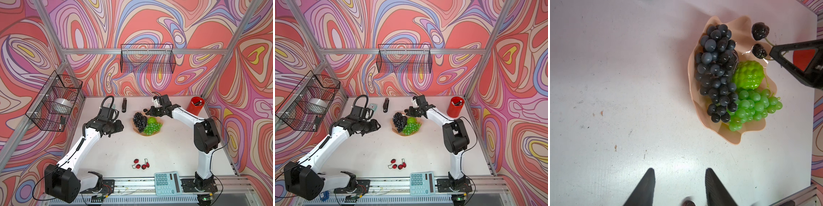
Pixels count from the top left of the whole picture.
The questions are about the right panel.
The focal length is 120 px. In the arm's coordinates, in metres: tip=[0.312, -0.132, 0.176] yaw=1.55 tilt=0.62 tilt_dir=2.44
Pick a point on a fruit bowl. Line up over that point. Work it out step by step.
Fruit bowl: pixel (736, 138)
Where the gripper would land: (644, 135)
Gap right in the picture ≈ 0.184 m
Gap up in the picture ≈ -0.012 m
Picture right, in the arm's axes = (cos(yaw), sin(yaw)) = (cos(1.55), sin(1.55)) = (0.021, 1.000)
Picture up, in the arm's axes = (-sin(yaw), cos(yaw)) = (-1.000, 0.021)
Move = gap right · picture right + gap up · picture up = 0.184 · (0.021, 1.000) + (-0.012) · (-1.000, 0.021) = (0.016, 0.184) m
Goal = tip + move = (0.312, -0.132) + (0.016, 0.184) = (0.328, 0.052) m
Length of the move = √(0.016² + 0.184²) = 0.185 m
Lined up already (within 0.02 m)? 0.185 ≥ 0.02, so no
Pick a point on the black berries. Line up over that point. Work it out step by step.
Black berries: pixel (760, 30)
Where the gripper would land: (644, 135)
Gap right in the picture ≈ 0.177 m
Gap up in the picture ≈ 0.174 m
Picture right, in the arm's axes = (cos(yaw), sin(yaw)) = (cos(1.55), sin(1.55)) = (0.021, 1.000)
Picture up, in the arm's axes = (-sin(yaw), cos(yaw)) = (-1.000, 0.021)
Move = gap right · picture right + gap up · picture up = 0.177 · (0.021, 1.000) + 0.174 · (-1.000, 0.021) = (-0.170, 0.181) m
Goal = tip + move = (0.312, -0.132) + (-0.170, 0.181) = (0.142, 0.049) m
Length of the move = √((-0.170)² + 0.181²) = 0.248 m
Lined up already (within 0.02 m)? 0.248 ≥ 0.02, so no
